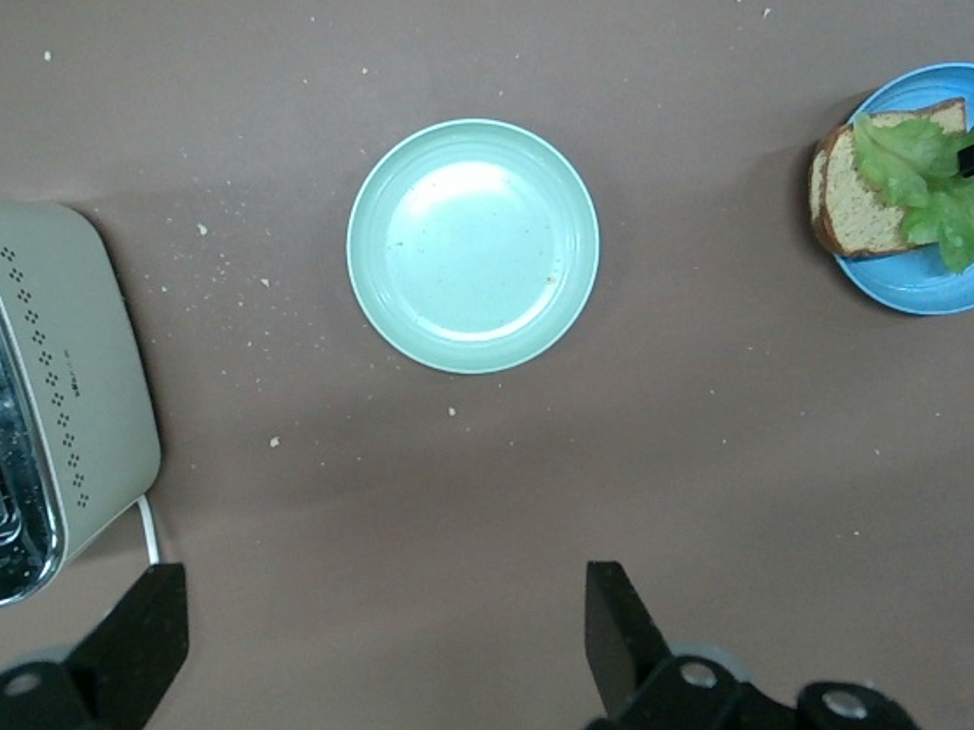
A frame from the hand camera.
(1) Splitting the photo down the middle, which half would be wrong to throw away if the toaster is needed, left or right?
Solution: Left.
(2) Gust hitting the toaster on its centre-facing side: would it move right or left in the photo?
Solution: Left.
